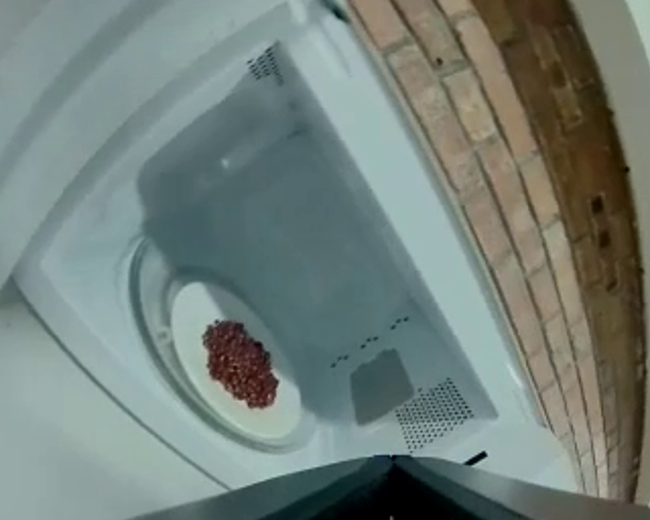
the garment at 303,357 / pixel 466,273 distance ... not visible
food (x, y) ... 240,362
